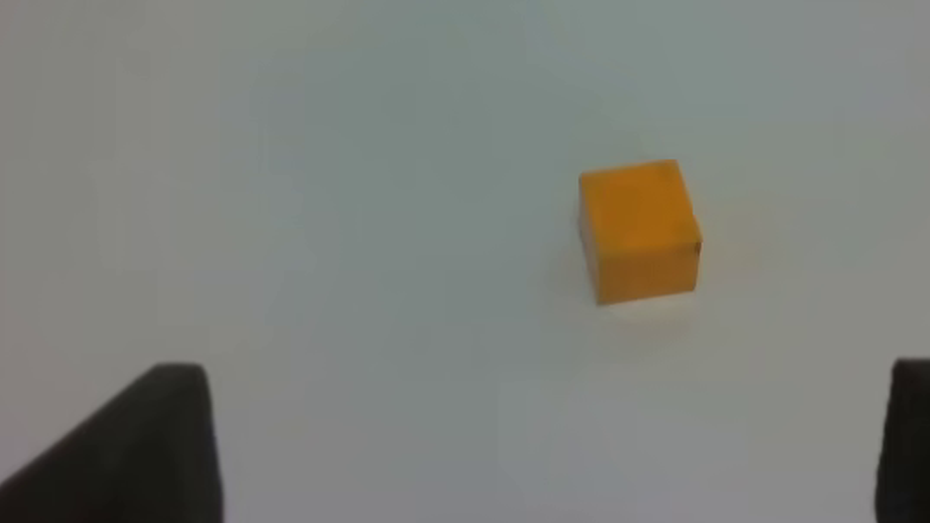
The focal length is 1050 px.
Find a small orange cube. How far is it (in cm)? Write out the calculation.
Position in the image: (639, 231)
Edges: (629, 166), (652, 297)
Apparent size = sqrt((652 - 629)^2 + (297 - 166)^2) = 133 px
Real size ≈ 5.4 cm
Depth = focal length * real size / apparent size = 1050 * 5.4 / 133 = 42.6 cm
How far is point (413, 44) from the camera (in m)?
0.538
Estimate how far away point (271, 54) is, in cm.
53.7
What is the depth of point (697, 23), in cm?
53.8
